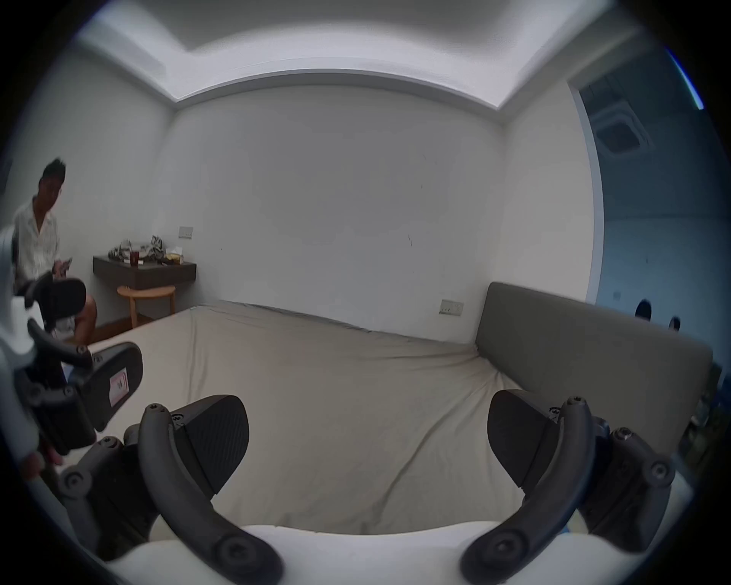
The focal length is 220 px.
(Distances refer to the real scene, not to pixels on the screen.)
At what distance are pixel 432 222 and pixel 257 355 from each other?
4.306 feet

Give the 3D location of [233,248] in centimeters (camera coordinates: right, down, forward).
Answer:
(-97.2, -33.1, 139.6)

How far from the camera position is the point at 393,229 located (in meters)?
1.392

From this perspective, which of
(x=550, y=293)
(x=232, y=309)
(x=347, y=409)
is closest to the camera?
(x=347, y=409)

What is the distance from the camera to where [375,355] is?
1086 mm

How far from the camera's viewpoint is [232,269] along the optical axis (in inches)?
55.97

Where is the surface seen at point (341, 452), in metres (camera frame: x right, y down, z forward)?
(-0.060, 0.405, 0.454)

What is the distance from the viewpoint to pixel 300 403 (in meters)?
0.617

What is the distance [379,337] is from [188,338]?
1091 mm

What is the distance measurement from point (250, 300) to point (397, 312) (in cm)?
107.6

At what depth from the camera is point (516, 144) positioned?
111.2 centimetres

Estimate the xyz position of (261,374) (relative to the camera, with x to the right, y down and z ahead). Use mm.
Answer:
(-387, 301, 713)

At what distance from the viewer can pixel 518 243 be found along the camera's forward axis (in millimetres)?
1176

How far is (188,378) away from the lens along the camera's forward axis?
1.771ft

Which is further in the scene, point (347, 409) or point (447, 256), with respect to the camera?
point (447, 256)

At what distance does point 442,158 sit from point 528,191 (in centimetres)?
64.9

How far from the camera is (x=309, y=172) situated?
4.332 feet

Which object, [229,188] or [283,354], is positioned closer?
[283,354]

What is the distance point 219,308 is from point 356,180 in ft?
4.164

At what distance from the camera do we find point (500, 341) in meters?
1.157

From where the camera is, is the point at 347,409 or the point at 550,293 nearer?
the point at 347,409

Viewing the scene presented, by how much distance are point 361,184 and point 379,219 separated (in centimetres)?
27.3

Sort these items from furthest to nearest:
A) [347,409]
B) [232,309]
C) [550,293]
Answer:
[232,309] > [550,293] > [347,409]
